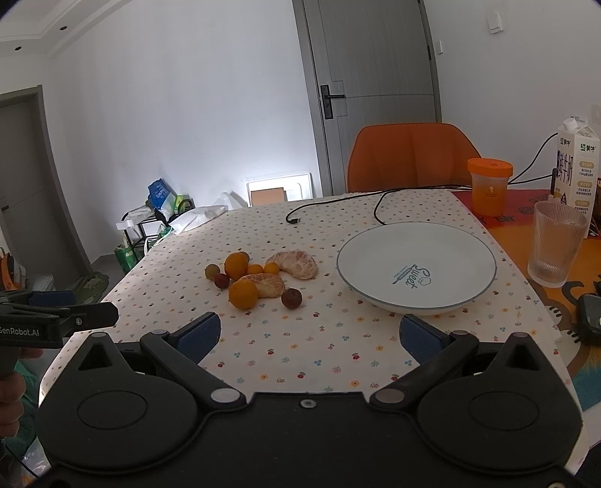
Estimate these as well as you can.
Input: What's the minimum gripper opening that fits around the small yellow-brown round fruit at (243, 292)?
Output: I'd put it at 3.8 cm.
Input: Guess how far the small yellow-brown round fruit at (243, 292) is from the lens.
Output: 34.3 cm.
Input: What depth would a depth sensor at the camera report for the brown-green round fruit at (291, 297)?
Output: 33.6 cm.
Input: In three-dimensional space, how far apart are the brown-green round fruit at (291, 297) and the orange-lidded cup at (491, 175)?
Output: That's roughly 43.6 cm.
